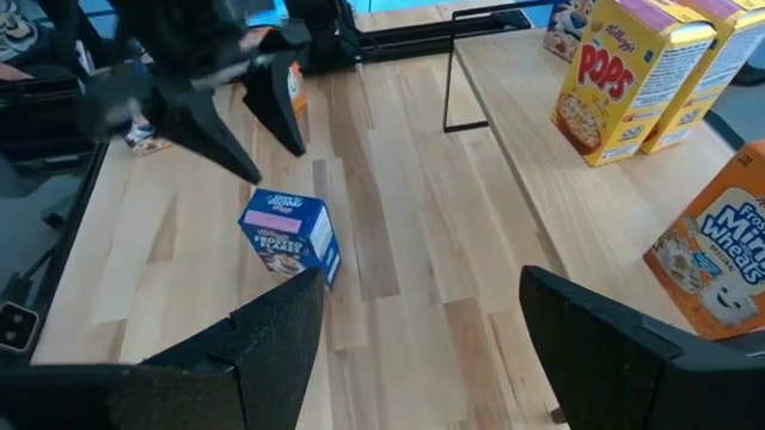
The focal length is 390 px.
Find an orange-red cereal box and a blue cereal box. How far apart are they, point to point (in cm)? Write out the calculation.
Orange-red cereal box: at (705, 258), depth ≈ 23.5 cm
Blue cereal box: at (285, 222), depth ≈ 35.2 cm
Offset in the image plane ≈ 29.0 cm
Depth offset = 35.2 − 23.5 = 11.7 cm
Straight-line distance = √(offset in the image plane² + depth offset²) = √(29.0² + 11.7²) = 31.3 cm
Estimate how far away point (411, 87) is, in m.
0.658
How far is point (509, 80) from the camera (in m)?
0.422
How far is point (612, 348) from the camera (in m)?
0.068
